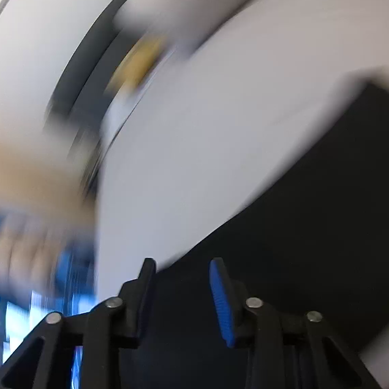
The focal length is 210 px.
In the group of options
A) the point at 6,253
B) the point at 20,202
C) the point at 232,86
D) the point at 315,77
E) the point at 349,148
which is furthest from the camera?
the point at 20,202

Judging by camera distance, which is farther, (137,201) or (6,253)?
(6,253)

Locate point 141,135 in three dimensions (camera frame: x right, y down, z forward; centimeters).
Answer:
(-19.6, -22.3, 74.6)

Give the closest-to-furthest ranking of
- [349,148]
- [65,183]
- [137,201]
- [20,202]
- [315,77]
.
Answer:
[349,148], [315,77], [137,201], [20,202], [65,183]

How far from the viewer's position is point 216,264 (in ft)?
0.38

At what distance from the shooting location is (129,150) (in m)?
0.80

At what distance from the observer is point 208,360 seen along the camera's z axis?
17.9cm

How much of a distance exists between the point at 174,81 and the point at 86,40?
1299 millimetres

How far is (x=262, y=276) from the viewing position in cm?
19.0

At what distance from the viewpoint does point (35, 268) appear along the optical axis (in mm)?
933

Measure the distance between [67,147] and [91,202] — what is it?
63.4cm

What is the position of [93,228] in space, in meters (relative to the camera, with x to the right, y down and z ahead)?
(-0.919, 0.300, 1.716)

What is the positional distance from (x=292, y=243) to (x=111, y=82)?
4.931 ft

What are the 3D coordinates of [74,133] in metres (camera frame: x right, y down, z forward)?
(-1.132, -0.604, 1.694)

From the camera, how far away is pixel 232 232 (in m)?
0.25

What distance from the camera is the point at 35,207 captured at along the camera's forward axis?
4.824ft

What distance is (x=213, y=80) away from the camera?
1.549 feet

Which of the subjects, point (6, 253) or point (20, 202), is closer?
point (6, 253)

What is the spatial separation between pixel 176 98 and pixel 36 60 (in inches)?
70.43

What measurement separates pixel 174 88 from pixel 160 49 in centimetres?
69.2

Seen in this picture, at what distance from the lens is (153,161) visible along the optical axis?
0.54 m

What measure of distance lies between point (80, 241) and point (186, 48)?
1.63 meters

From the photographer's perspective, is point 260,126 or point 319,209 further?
point 260,126
